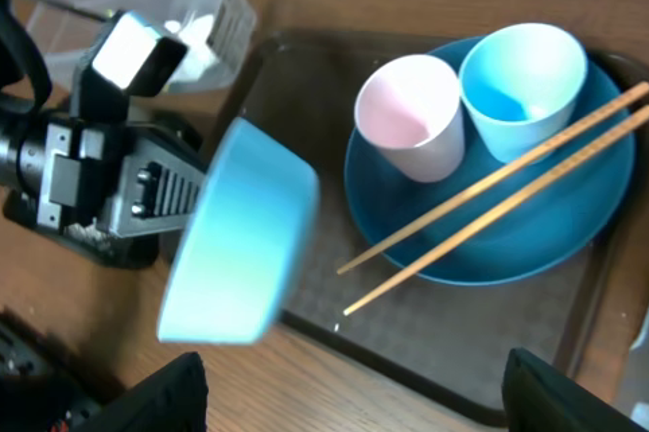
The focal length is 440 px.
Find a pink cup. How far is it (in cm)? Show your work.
Position in the image: (407, 104)
Edge pixels: (403, 57), (413, 179)
Span in the image = sqrt((413 - 403)^2 + (179 - 57)^2) = 122 px
Physical span: about 9.1 cm
Distance from the camera = focal length * physical span / span in the image = 440 * 9.1 / 122 = 32.8 cm
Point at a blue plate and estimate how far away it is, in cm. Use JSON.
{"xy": [551, 228], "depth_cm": 31.6}
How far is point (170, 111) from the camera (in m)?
0.56
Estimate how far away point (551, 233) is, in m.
0.31
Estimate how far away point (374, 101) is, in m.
0.33
